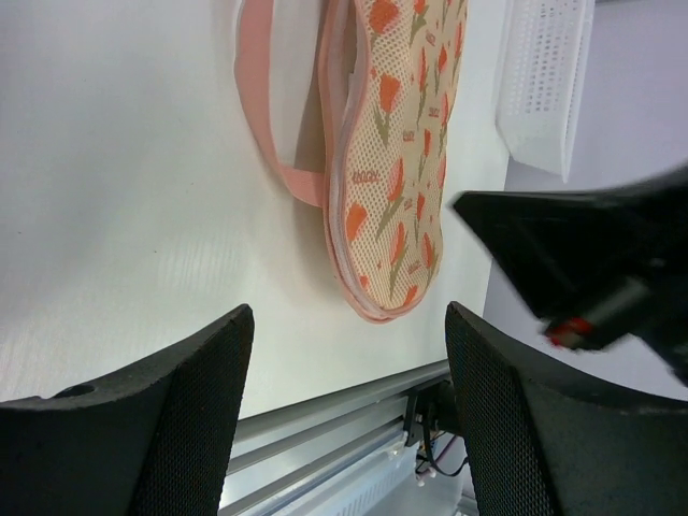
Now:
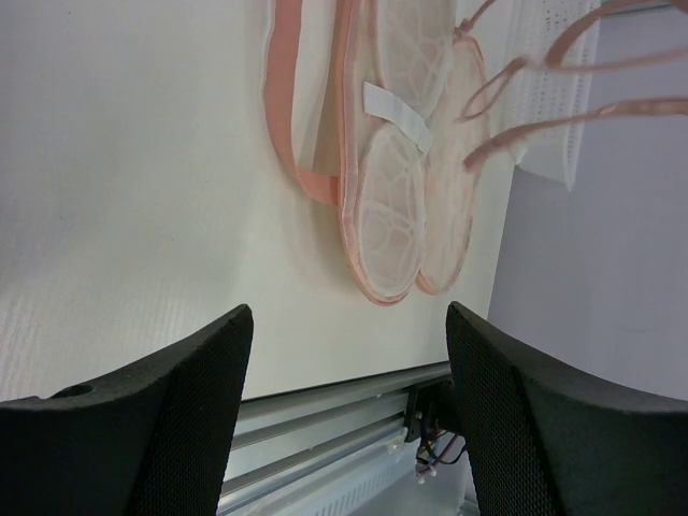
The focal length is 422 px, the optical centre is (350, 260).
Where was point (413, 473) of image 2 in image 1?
[413, 476]
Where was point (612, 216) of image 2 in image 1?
hidden
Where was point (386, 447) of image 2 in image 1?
[387, 454]
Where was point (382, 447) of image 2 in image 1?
[382, 454]
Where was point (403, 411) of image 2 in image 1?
[402, 415]
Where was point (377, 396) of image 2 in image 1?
[377, 402]
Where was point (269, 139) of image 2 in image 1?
[246, 133]
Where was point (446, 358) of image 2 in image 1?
[445, 357]
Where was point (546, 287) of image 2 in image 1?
hidden
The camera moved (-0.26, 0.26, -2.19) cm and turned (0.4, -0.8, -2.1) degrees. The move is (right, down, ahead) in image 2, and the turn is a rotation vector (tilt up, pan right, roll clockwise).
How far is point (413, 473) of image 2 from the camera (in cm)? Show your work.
Same point in image 1: (413, 476)
Lens distortion: small
With the camera's turn undone = (413, 476) rotated by (-0.4, 0.8, 2.1) degrees = (411, 482)
Shift in y = 482 - 473 = 9 px, too small to triangulate
Estimated depth: about 56.1 cm
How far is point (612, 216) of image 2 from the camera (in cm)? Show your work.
Same point in image 1: hidden, so can't triangulate
Estimated depth: about 77.8 cm
